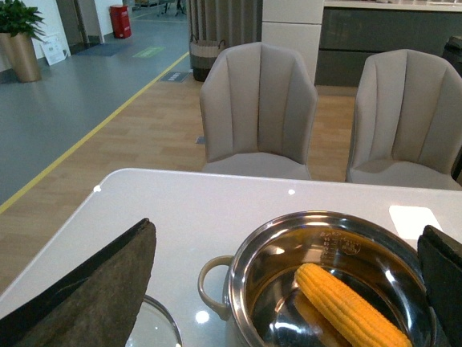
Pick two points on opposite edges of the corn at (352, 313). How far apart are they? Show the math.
True size ≈ 5.1 cm
Endpoints: (337, 331), (364, 299)
Size in the image = √((364 - 337)² + (331 - 299)²) = 42 px
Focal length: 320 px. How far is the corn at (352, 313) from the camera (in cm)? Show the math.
Depth = focal length × true size / size in the image = 320 × 5.1 / 42 = 38.9 cm
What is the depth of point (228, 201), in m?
0.72
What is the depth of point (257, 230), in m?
0.42
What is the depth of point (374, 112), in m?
1.27
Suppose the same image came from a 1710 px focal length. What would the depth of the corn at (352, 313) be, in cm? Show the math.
Depth = focal length × true size / size in the image = 1710 × 5.1 / 42 = 207.6 cm
